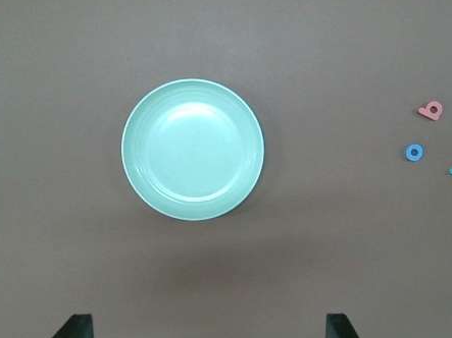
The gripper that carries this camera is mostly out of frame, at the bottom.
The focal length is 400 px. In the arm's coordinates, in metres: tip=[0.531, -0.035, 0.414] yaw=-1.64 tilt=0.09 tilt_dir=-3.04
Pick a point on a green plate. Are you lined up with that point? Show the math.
Green plate: pixel (193, 146)
Where the gripper would land: (224, 167)
Offset right in the image ≈ -0.044 m
Offset up in the image ≈ 0.031 m
Image right, in the arm's axes = (cos(yaw), sin(yaw)) = (cos(-1.64), sin(-1.64)) = (-0.069, -0.998)
Image up, in the arm's axes = (-sin(yaw), cos(yaw)) = (0.998, -0.069)
Move = offset right · image right + offset up · image up = -0.044 · (-0.069, -0.998) + 0.031 · (0.998, -0.069) = (0.034, 0.042) m
New position = tip + move = (0.531, -0.035) + (0.034, 0.042) = (0.565, 0.007) m
Length of the move = √(0.034² + 0.042²) = 0.054 m
Lined up (within 0.02 m)? 0.054 ≥ 0.02, so no
